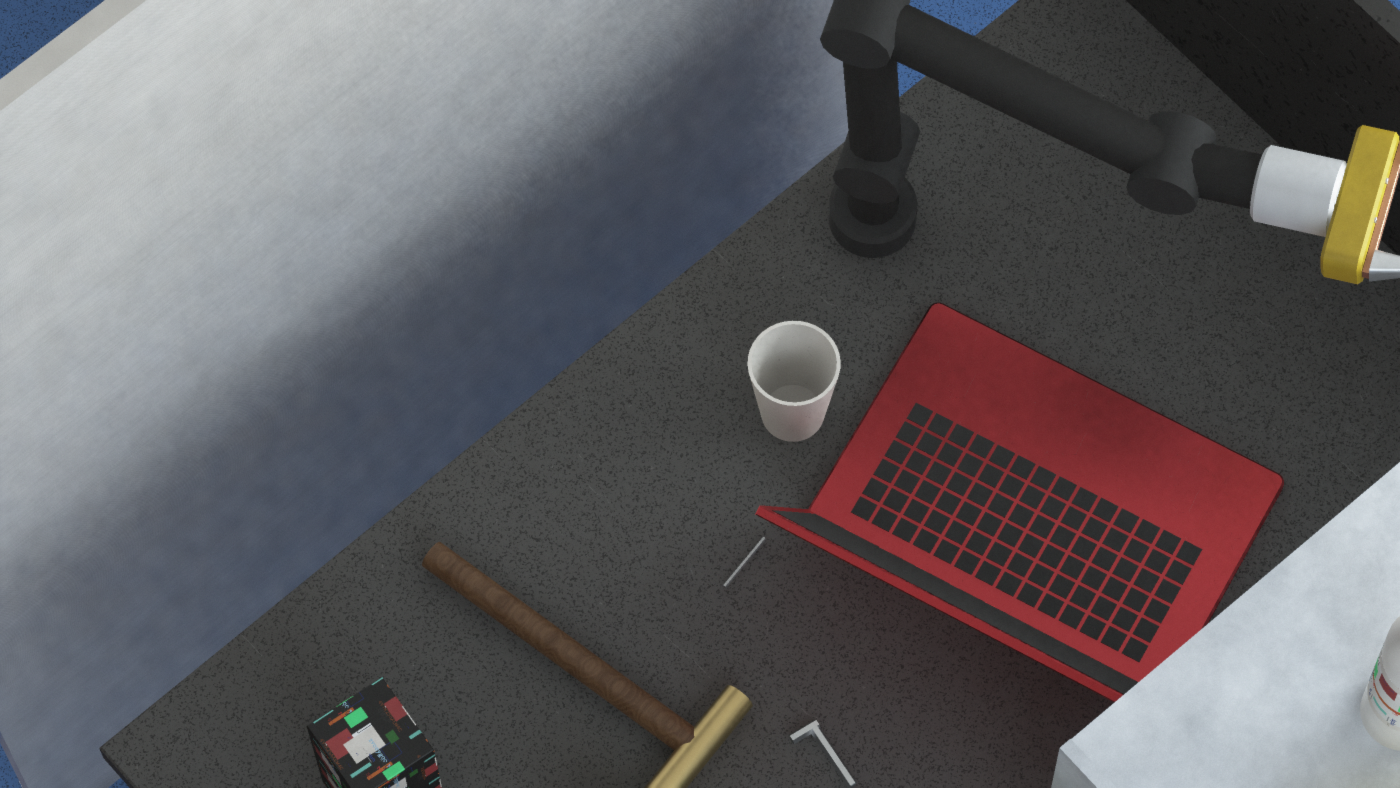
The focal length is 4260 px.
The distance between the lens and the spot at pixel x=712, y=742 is 3.37 meters.
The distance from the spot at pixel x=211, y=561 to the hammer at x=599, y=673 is 0.66 meters.
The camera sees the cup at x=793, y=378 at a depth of 3.50 meters.
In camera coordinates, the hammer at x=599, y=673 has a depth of 3.39 meters.
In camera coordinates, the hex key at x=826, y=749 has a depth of 3.38 meters.
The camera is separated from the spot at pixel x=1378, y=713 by 3.04 meters.
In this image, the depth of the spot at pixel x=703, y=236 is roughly 4.24 meters.
